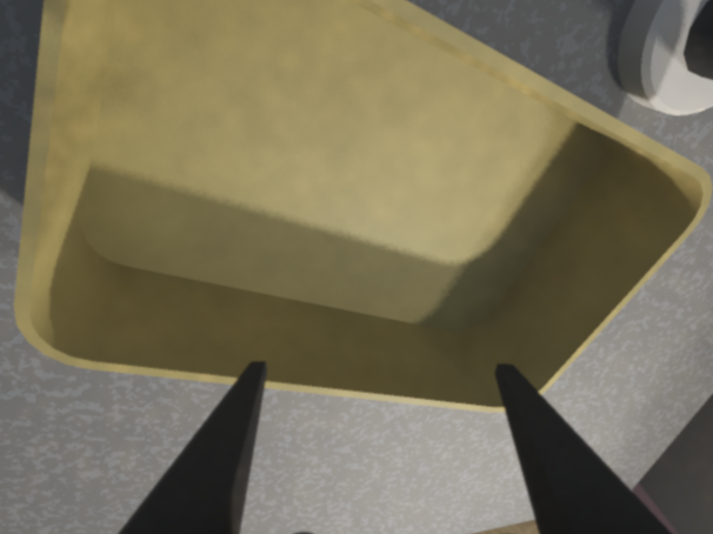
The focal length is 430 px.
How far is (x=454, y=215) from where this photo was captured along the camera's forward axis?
10.68 inches

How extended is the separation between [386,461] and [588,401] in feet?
0.724

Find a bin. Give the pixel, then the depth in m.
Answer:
(315, 181), 0.234 m

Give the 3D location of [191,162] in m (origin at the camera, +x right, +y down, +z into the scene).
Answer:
(-0.083, -0.052, 0.212)

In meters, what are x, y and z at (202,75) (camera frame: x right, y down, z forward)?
(-0.070, -0.087, 0.190)

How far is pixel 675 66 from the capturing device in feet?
0.747

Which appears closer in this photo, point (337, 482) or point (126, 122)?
point (126, 122)

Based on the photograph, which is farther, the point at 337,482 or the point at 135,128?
the point at 337,482

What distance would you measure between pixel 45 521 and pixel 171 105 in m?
0.369

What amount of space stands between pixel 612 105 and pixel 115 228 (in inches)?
11.50

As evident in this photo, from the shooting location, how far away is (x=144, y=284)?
23.1 centimetres

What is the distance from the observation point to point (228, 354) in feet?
0.712

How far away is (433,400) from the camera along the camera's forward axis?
0.847 feet

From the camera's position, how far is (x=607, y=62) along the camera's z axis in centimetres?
23.9

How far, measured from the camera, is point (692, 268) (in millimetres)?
368

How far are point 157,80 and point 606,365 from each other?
0.446m

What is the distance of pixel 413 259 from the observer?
0.931 feet
